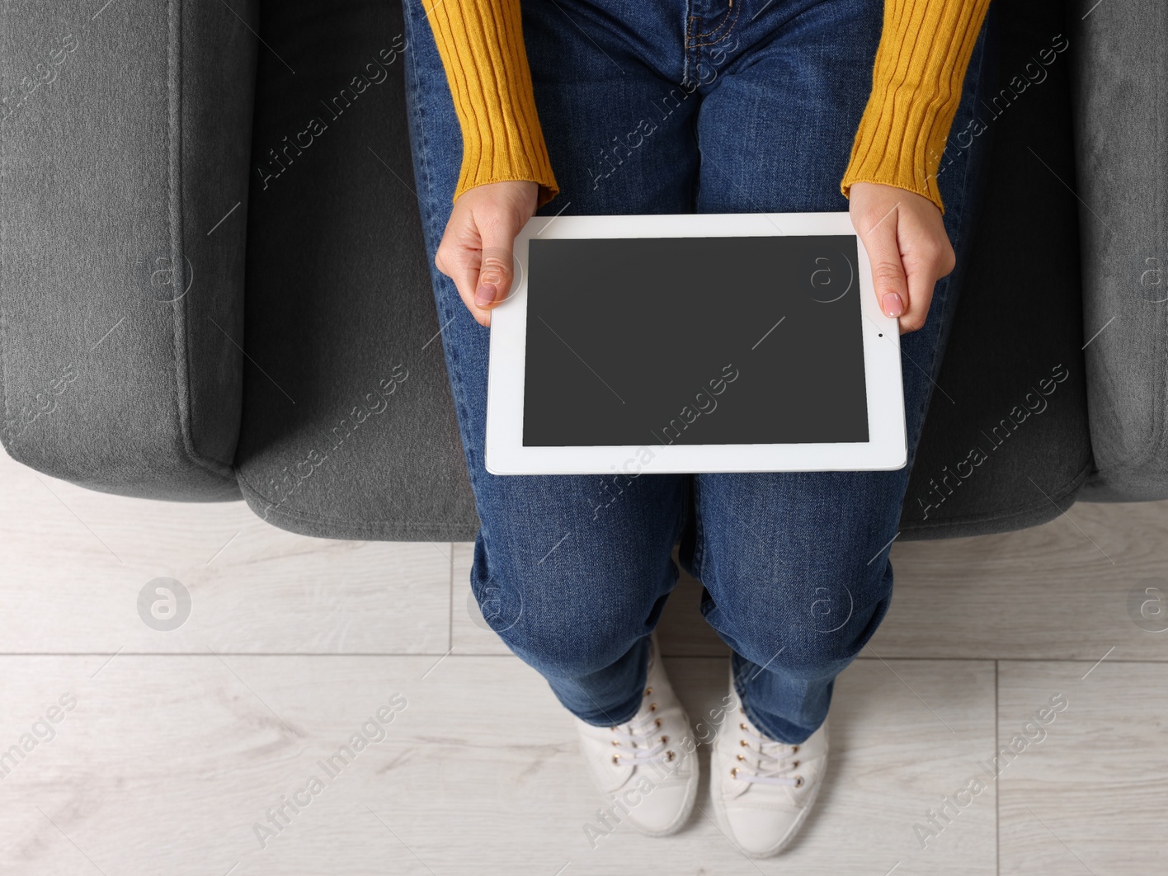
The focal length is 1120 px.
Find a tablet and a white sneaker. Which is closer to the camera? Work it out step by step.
Tablet: pixel (692, 347), depth ~ 68.0 cm
White sneaker: pixel (646, 759), depth ~ 94.2 cm
Depths: 68.0 < 94.2
Answer: tablet
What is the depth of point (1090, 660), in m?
1.01
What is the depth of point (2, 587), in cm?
102.7
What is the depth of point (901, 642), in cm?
102.4
